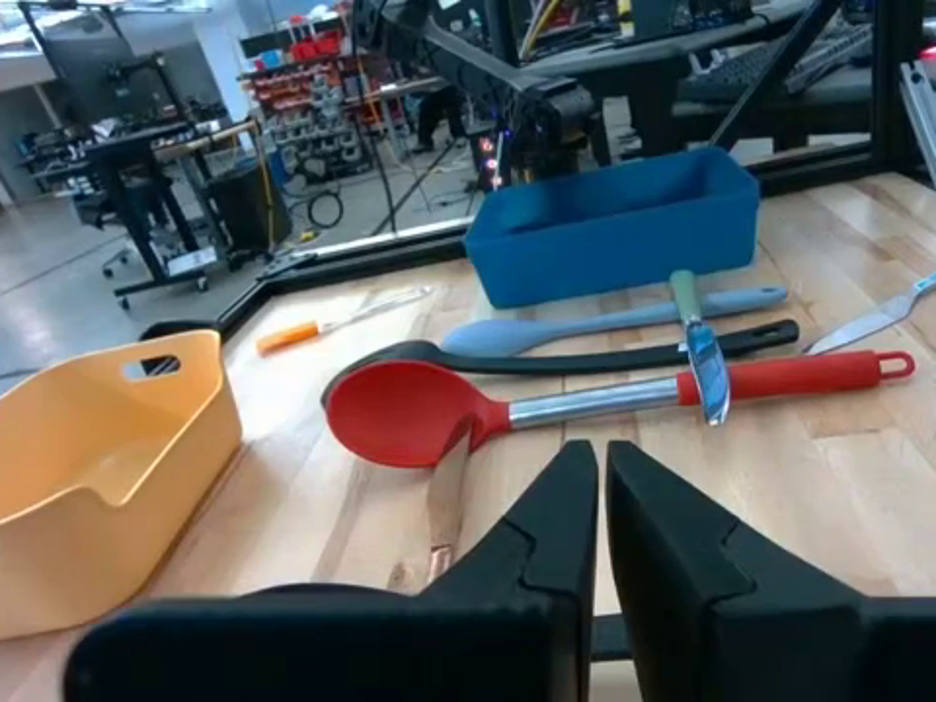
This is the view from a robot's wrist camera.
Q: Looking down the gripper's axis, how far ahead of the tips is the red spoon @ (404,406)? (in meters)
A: 0.254 m
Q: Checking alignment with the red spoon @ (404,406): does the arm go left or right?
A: Left
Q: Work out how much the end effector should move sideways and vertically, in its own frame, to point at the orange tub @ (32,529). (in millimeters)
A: 249 mm to the left, then 120 mm down
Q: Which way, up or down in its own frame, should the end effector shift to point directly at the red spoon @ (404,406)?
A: Down
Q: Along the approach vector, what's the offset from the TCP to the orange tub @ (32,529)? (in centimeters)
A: 15.0 cm
